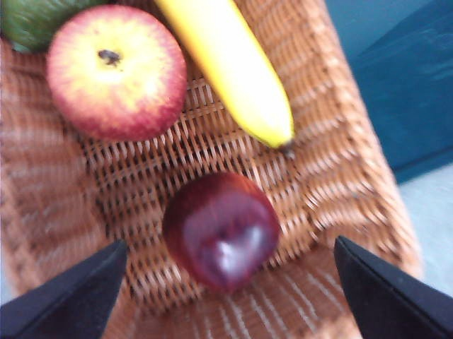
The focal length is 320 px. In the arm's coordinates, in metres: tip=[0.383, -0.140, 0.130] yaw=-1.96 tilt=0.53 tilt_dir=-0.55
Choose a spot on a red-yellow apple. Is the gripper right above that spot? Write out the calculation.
Red-yellow apple: pixel (116, 70)
Going straight down, the gripper lands at: (228, 242)
Offset right in the picture ≈ -0.052 m
Offset up in the picture ≈ 0.079 m
Picture right, in the arm's axes = (cos(yaw), sin(yaw)) = (cos(-1.96), sin(-1.96)) = (-0.379, -0.925)
Picture up, in the arm's axes = (-sin(yaw), cos(yaw)) = (0.925, -0.379)
Move = offset right * picture right + offset up * picture up = -0.052 * (-0.379, -0.925) + 0.079 * (0.925, -0.379) = (0.093, 0.018) m
Goal = tip + move = (0.383, -0.140) + (0.093, 0.018) = (0.476, -0.122) m
Length of the move = sqrt(0.093^2 + 0.018^2) = 0.095 m
Lined up (within 0.02 m)? 0.095 >= 0.02, so no
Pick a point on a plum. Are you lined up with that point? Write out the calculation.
Plum: pixel (221, 229)
Going straight down, the gripper lands at: (228, 242)
Offset right in the picture ≈ -0.003 m
Offset up in the picture ≈ 0.005 m
Picture right, in the arm's axes = (cos(yaw), sin(yaw)) = (cos(-1.96), sin(-1.96)) = (-0.379, -0.925)
Picture up, in the arm's axes = (-sin(yaw), cos(yaw)) = (0.925, -0.379)
Move = offset right * picture right + offset up * picture up = -0.003 * (-0.379, -0.925) + 0.005 * (0.925, -0.379) = (0.006, 0.001) m
Goal = tip + move = (0.383, -0.140) + (0.006, 0.001) = (0.389, -0.139) m
Length of the move = sqrt(0.006^2 + 0.001^2) = 0.006 m
Lined up (within 0.02 m)? 0.006 < 0.02, so yes
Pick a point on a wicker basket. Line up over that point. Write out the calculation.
Wicker basket: pixel (339, 176)
Going straight down, the gripper lands at: (228, 242)
Offset right in the picture ≈ 0.070 m
Offset up in the picture ≈ 0.036 m
Picture right, in the arm's axes = (cos(yaw), sin(yaw)) = (cos(-1.96), sin(-1.96)) = (-0.379, -0.925)
Picture up, in the arm's axes = (-sin(yaw), cos(yaw)) = (0.925, -0.379)
Move = offset right * picture right + offset up * picture up = 0.070 * (-0.379, -0.925) + 0.036 * (0.925, -0.379) = (0.007, -0.078) m
Goal = tip + move = (0.383, -0.140) + (0.007, -0.078) = (0.390, -0.218) m
Length of the move = sqrt(0.007^2 + (-0.078)^2) = 0.078 m
Lined up before moving (within 0.02 m)? 0.078 >= 0.02, so no
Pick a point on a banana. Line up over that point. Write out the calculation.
Banana: pixel (233, 70)
Going straight down, the gripper lands at: (228, 242)
Offset right in the picture ≈ 0.005 m
Offset up in the picture ≈ 0.095 m
Picture right, in the arm's axes = (cos(yaw), sin(yaw)) = (cos(-1.96), sin(-1.96)) = (-0.379, -0.925)
Picture up, in the arm's axes = (-sin(yaw), cos(yaw)) = (0.925, -0.379)
Move = offset right * picture right + offset up * picture up = 0.005 * (-0.379, -0.925) + 0.095 * (0.925, -0.379) = (0.086, -0.041) m
Goal = tip + move = (0.383, -0.140) + (0.086, -0.041) = (0.469, -0.181) m
Length of the move = sqrt(0.086^2 + (-0.041)^2) = 0.095 m
Lined up before moving (within 0.02 m)? 0.095 >= 0.02, so no
